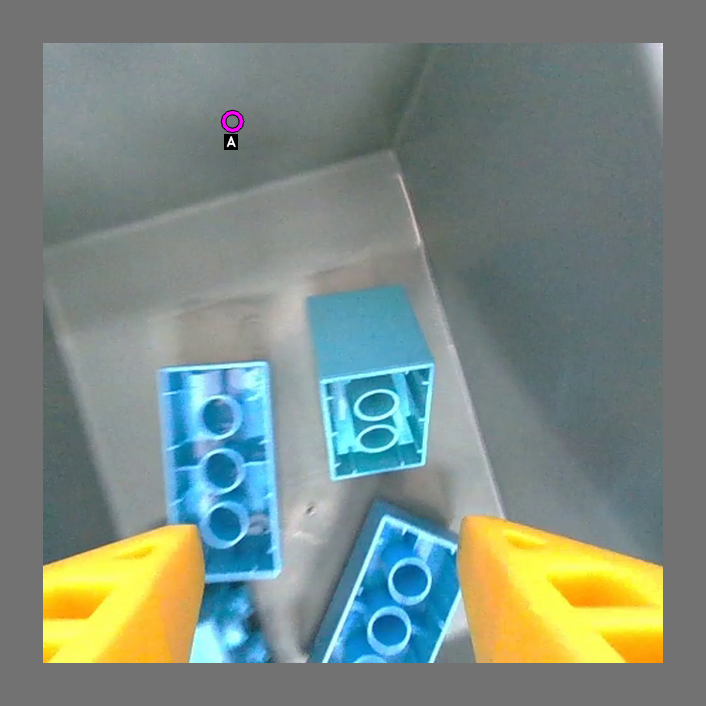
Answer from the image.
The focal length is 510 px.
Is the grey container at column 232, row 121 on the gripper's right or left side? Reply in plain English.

Left, as far as I can tell.

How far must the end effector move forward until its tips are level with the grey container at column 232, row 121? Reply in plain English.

6.9 centimetres or so.

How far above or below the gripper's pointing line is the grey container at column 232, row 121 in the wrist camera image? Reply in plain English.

Nudge it 7.1 centimetres up.

